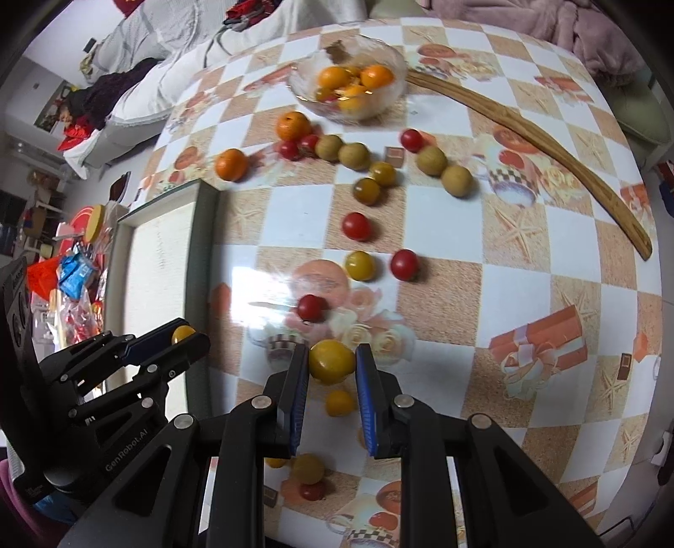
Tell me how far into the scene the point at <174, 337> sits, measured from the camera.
15.9 cm
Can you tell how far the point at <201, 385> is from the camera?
22.9 cm
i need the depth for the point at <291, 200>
23.6 cm
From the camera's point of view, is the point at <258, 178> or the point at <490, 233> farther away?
the point at <258, 178>
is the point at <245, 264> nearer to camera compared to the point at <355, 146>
no
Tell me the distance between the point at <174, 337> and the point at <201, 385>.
9.7 cm
